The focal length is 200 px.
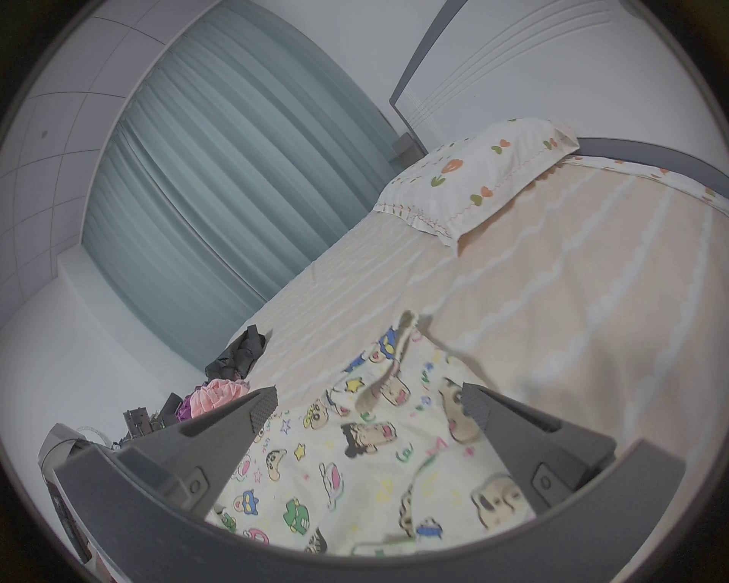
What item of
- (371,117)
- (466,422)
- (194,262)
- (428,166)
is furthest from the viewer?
(194,262)

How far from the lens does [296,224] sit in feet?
4.51

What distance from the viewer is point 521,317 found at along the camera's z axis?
0.531 ft

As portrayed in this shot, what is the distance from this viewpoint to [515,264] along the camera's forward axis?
0.21 meters

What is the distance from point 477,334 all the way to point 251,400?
20.2 cm

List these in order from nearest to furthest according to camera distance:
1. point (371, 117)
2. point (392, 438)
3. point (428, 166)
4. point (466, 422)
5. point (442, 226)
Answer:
point (466, 422), point (392, 438), point (442, 226), point (428, 166), point (371, 117)

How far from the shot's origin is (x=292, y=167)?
1191 millimetres

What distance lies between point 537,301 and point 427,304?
0.14 metres

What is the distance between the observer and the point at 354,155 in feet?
3.99

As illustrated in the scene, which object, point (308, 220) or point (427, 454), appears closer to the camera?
point (427, 454)

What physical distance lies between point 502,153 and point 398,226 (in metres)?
0.34

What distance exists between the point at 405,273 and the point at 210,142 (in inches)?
68.69

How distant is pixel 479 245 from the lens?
27.5 cm

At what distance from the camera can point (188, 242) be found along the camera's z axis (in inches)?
51.21

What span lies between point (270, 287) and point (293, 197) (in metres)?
0.75

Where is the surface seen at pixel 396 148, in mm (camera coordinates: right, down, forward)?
(222, -975, 1151)

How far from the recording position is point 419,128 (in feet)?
2.60

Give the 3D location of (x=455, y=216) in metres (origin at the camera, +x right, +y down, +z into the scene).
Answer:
(0.148, -0.121, 0.289)

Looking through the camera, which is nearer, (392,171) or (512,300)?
(512,300)

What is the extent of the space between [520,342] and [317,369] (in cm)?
30.7

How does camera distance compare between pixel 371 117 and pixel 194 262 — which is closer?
pixel 371 117

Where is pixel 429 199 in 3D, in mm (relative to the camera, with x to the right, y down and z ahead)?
(126, -177, 345)

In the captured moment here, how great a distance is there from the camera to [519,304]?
17.2 centimetres
